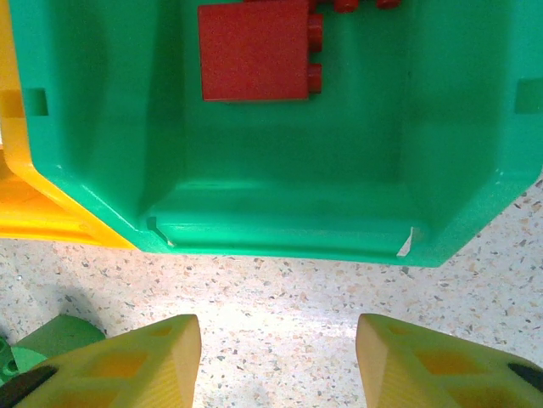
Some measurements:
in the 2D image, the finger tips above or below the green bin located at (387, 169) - Below.
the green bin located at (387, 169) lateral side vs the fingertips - Right.
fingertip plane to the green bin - 69 millimetres.
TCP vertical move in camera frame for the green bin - Up.
